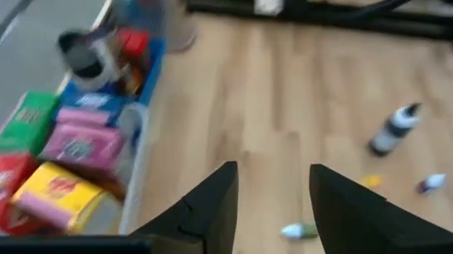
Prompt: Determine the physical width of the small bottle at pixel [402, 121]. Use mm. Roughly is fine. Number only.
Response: 32

